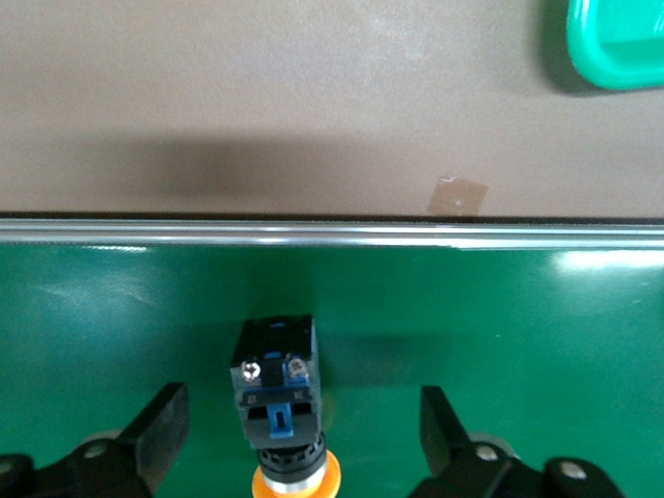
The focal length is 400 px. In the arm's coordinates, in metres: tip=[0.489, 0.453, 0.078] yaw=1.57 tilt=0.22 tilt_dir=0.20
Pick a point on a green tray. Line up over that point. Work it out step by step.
Green tray: pixel (614, 35)
Going straight down, the gripper lands at: (308, 396)
Error right in the image: about 0.156 m
Error up in the image: about 0.145 m
Image right, in the arm's axes = (cos(yaw), sin(yaw)) = (cos(1.57), sin(1.57)) = (0.001, 1.000)
Image up, in the arm's axes = (-sin(yaw), cos(yaw)) = (-1.000, 0.001)
Move = error right * image right + error up * image up = 0.156 * (0.001, 1.000) + 0.145 * (-1.000, 0.001) = (-0.145, 0.156) m
New position = tip + move = (0.489, 0.453) + (-0.145, 0.156) = (0.344, 0.609) m
Length of the move = sqrt((-0.145)^2 + 0.156^2) = 0.213 m
Lined up before moving (within 0.02 m)? 0.213 >= 0.02, so no
